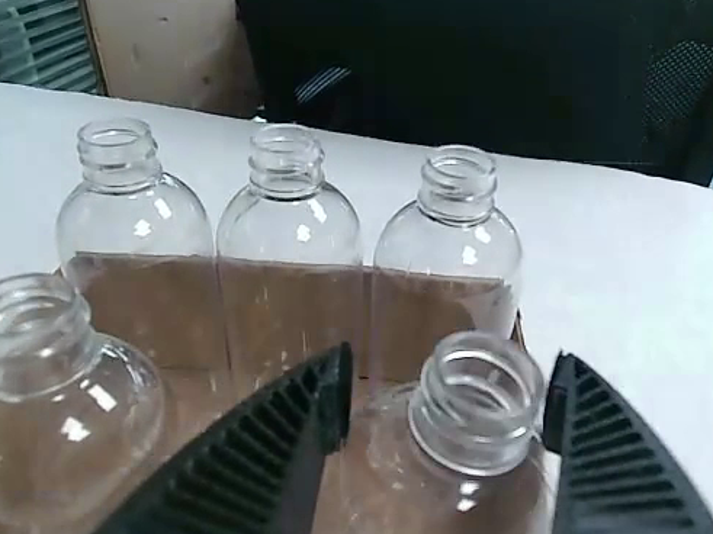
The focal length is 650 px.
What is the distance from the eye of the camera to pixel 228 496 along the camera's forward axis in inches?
3.70

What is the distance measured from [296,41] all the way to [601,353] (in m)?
0.43

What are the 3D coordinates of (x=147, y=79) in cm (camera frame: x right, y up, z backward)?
(-46.7, 42.2, -152.0)

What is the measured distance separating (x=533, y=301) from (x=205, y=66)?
1.51m

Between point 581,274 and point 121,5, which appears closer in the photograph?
point 581,274

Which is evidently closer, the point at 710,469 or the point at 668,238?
the point at 710,469

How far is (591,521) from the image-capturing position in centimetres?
8.3

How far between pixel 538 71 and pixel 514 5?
0.201 feet

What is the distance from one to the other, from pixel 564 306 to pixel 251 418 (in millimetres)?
264

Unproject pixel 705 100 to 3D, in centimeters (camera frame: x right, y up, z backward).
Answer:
(29.7, 14.2, -54.6)

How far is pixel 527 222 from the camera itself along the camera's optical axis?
16.42 inches

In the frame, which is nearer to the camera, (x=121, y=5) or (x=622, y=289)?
(x=622, y=289)

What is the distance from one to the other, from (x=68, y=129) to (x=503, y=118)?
36.1 centimetres

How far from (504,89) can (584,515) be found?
542 mm

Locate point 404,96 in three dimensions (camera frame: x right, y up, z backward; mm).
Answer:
(44, 157, -606)

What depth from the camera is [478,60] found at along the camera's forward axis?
1.870 ft

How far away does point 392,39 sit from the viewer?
0.58m

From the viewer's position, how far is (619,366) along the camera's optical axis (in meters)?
0.30

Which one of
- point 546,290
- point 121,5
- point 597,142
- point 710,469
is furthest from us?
point 121,5

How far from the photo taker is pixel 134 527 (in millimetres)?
87

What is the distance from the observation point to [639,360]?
0.31 metres

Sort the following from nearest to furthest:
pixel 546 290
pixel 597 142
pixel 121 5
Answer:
1. pixel 546 290
2. pixel 597 142
3. pixel 121 5

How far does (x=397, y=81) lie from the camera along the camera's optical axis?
23.63 inches
